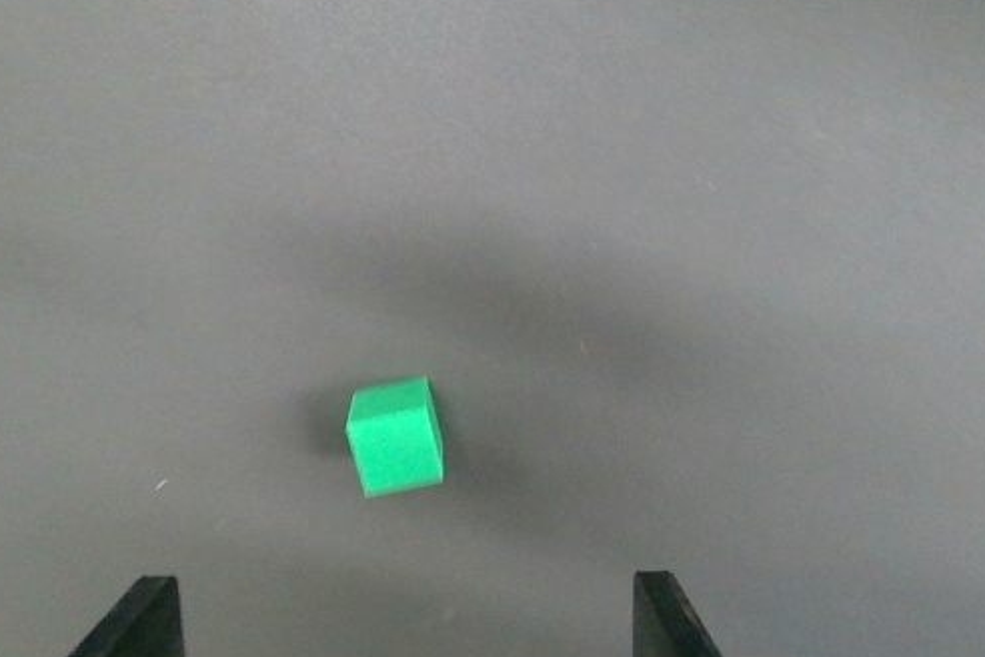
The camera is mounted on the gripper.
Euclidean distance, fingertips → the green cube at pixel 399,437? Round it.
16 cm.
